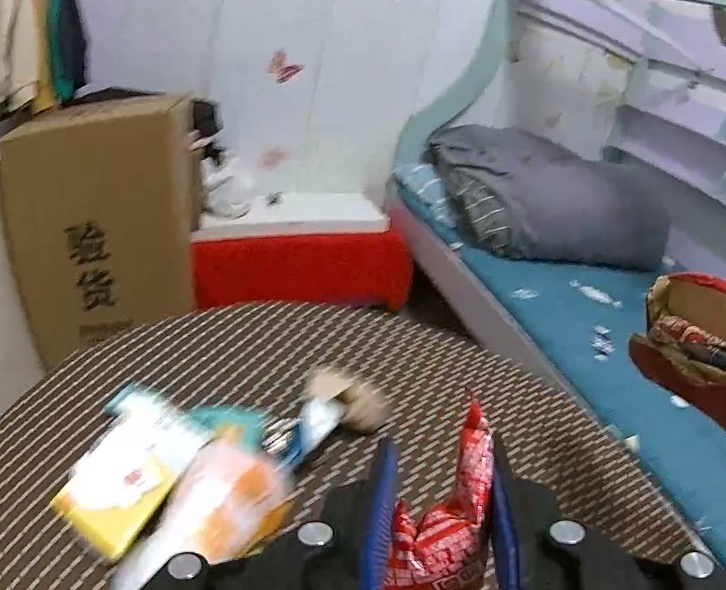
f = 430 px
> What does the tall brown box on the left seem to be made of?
Cardboard
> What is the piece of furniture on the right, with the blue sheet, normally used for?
Sleeping on
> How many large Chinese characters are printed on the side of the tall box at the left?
Two
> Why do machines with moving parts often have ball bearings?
Ball bearings reduce friction so that parts can turn smoothly with less wear.
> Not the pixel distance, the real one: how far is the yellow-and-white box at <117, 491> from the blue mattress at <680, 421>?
Roughly 99.2cm
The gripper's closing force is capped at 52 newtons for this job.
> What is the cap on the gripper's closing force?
52 newtons
